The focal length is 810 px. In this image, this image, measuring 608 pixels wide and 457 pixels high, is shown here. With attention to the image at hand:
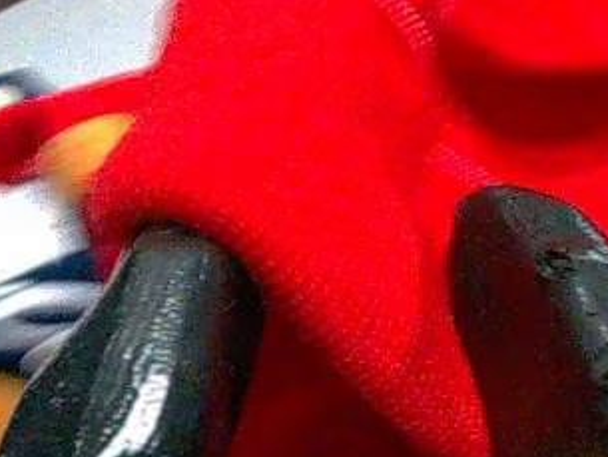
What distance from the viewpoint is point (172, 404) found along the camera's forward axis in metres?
0.063

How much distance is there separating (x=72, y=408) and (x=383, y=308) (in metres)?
0.037

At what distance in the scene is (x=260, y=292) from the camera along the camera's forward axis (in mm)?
83

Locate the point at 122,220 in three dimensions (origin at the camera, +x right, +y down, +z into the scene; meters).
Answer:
(-0.018, -0.001, 0.083)

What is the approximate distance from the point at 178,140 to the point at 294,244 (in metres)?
0.017

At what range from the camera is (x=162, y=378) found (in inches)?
2.53

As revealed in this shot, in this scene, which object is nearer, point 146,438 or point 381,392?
point 146,438

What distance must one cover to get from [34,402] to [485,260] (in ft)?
0.150

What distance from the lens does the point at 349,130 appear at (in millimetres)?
101

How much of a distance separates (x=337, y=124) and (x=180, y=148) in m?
0.024

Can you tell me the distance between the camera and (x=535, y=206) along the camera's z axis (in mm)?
83

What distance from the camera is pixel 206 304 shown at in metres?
0.071

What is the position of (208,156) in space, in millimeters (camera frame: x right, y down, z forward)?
(-10, -7, 83)

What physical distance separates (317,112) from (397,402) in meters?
0.035

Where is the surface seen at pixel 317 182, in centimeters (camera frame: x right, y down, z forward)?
(0.2, -0.5, 9.0)

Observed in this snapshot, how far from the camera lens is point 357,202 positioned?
9.3 centimetres

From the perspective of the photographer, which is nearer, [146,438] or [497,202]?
[146,438]

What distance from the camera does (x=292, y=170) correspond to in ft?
0.290

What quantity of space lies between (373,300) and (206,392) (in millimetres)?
27

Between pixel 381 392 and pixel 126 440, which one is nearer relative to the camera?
pixel 126 440

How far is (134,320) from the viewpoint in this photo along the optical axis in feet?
0.224
